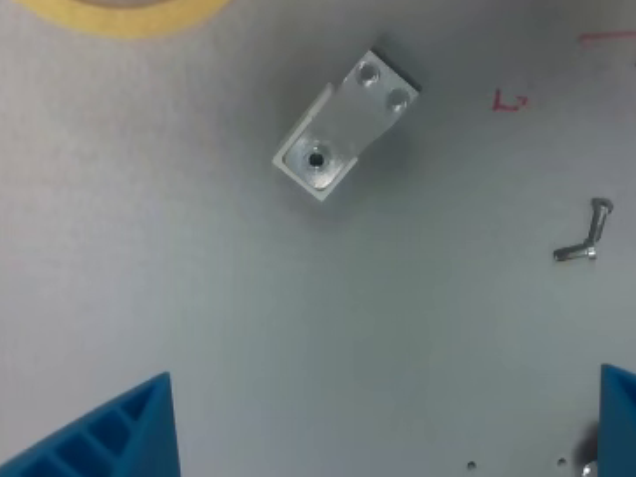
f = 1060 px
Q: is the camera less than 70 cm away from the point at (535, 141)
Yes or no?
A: yes
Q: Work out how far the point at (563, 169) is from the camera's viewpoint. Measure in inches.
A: 14.8
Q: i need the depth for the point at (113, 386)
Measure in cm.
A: 41.2
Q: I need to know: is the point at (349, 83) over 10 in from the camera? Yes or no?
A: yes
